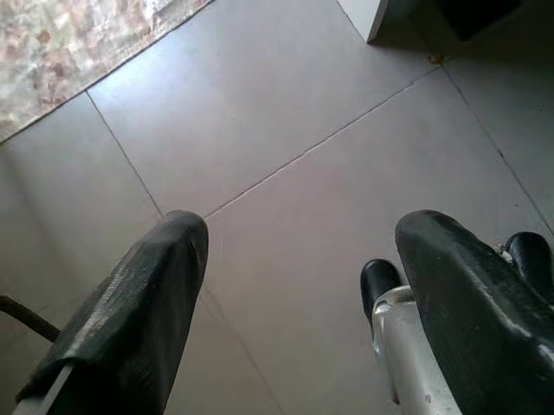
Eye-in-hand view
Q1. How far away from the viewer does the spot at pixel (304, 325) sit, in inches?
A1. 25.4

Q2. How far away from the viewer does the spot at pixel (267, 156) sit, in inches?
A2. 25.6

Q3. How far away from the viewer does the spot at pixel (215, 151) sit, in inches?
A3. 25.9

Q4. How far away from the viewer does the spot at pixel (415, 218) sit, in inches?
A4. 3.8

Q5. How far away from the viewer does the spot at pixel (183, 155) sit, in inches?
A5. 26.1

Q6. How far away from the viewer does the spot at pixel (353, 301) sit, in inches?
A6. 25.0

